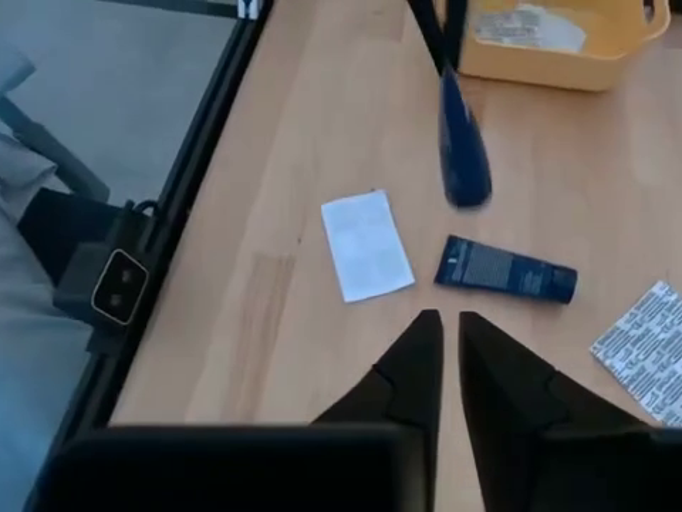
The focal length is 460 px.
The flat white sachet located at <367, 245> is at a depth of 37.2 cm.
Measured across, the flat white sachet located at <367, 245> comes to 5.6 cm.
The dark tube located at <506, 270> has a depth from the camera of 35.0 cm.
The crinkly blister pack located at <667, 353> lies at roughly 34.8 cm from the camera.
